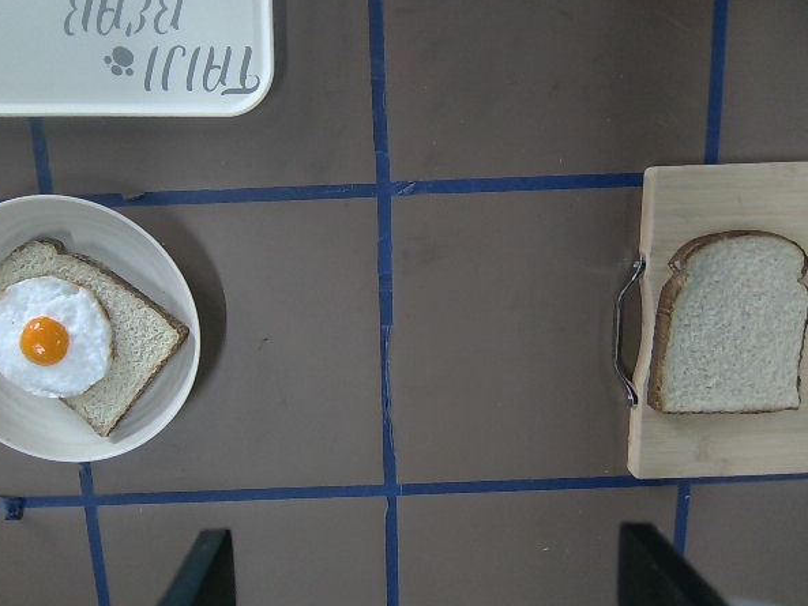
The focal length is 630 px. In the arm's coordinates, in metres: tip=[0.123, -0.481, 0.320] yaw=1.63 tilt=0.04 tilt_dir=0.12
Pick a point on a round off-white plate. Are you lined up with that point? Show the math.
Round off-white plate: at (37, 426)
Spot straight below the gripper: (390, 322)
Gap right in the picture ≈ -0.271 m
Gap up in the picture ≈ -0.073 m
Picture right, in the arm's axes = (cos(yaw), sin(yaw)) = (cos(1.63), sin(1.63)) = (-0.059, 0.998)
Picture up, in the arm's axes = (-sin(yaw), cos(yaw)) = (-0.998, -0.059)
Move = gap right × picture right + gap up × picture up = -0.271 × (-0.059, 0.998) + (-0.073) × (-0.998, -0.059) = (0.089, -0.266) m
Target = tip + move = (0.123, -0.481) + (0.089, -0.266) = (0.212, -0.747) m
Distance to move = √(0.089² + (-0.266)²) = 0.280 m
Lined up (within 0.02 m)? 0.280 ≥ 0.02, so no
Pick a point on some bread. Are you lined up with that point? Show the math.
Bread: at (733, 298)
Spot straight below the gripper: (390, 322)
Gap right in the picture ≈ 0.246 m
Gap up in the picture ≈ 0.014 m
Picture right, in the arm's axes = (cos(yaw), sin(yaw)) = (cos(1.63), sin(1.63)) = (-0.059, 0.998)
Picture up, in the arm's axes = (-sin(yaw), cos(yaw)) = (-0.998, -0.059)
Move = gap right × picture right + gap up × picture up = 0.246 × (-0.059, 0.998) + 0.014 × (-0.998, -0.059) = (-0.028, 0.245) m
Target = tip + move = (0.123, -0.481) + (-0.028, 0.245) = (0.095, -0.236) m
Distance to move = √((-0.028)² + 0.245²) = 0.247 m
Lined up (within 0.02 m)? 0.247 ≥ 0.02, so no
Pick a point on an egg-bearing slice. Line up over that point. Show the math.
Egg-bearing slice: at (47, 328)
Spot straight below the gripper: (390, 322)
Gap right in the picture ≈ -0.245 m
Gap up in the picture ≈ 0.007 m
Picture right, in the arm's axes = (cos(yaw), sin(yaw)) = (cos(1.63), sin(1.63)) = (-0.059, 0.998)
Picture up, in the arm's axes = (-sin(yaw), cos(yaw)) = (-0.998, -0.059)
Move = gap right × picture right + gap up × picture up = -0.245 × (-0.059, 0.998) + 0.007 × (-0.998, -0.059) = (0.007, -0.245) m
Target = tip + move = (0.123, -0.481) + (0.007, -0.245) = (0.130, -0.726) m
Distance to move = √(0.007² + (-0.245)²) = 0.245 m
Lined up before moving (within 0.02 m)? 0.245 ≥ 0.02, so no
